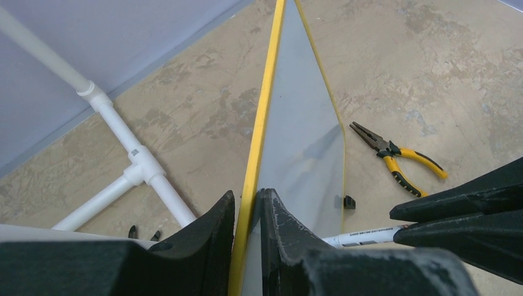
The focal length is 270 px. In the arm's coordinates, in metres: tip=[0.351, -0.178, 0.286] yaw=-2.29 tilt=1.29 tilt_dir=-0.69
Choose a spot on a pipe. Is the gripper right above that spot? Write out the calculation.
Pipe: at (108, 195)
Where the gripper would land: (251, 193)
Error right in the image ≈ -0.265 m
Error up in the image ≈ 0.071 m
Image right, in the arm's axes = (cos(yaw), sin(yaw)) = (cos(-2.29), sin(-2.29)) = (-0.659, -0.752)
Image up, in the arm's axes = (-sin(yaw), cos(yaw)) = (0.752, -0.659)
Move = error right × image right + error up × image up = -0.265 × (-0.659, -0.752) + 0.071 × (0.752, -0.659) = (0.228, 0.152) m
Goal = tip + move = (0.351, -0.178) + (0.228, 0.152) = (0.579, -0.026) m
Distance to move = √(0.228² + 0.152²) = 0.274 m
Lined up (within 0.02 m)? 0.274 ≥ 0.02, so no
